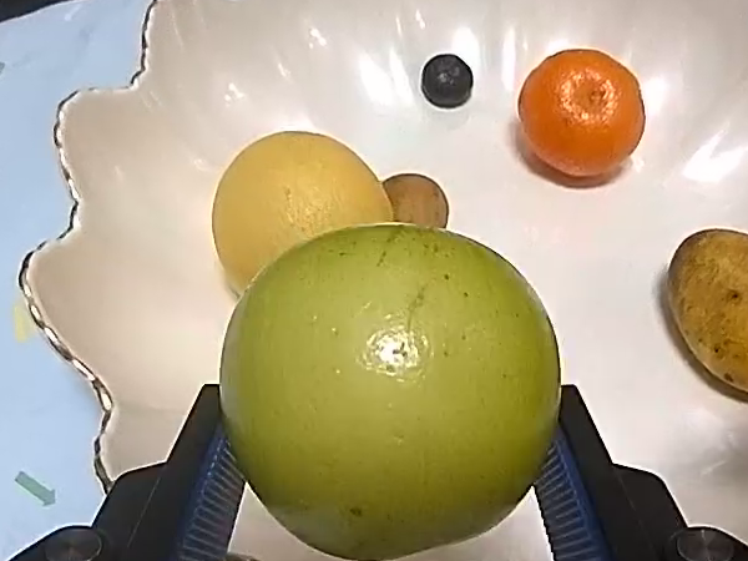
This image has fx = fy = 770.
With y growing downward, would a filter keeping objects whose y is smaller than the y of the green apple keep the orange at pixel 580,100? yes
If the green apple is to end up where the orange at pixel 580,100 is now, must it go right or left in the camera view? right
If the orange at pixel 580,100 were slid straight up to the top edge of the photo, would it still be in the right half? yes
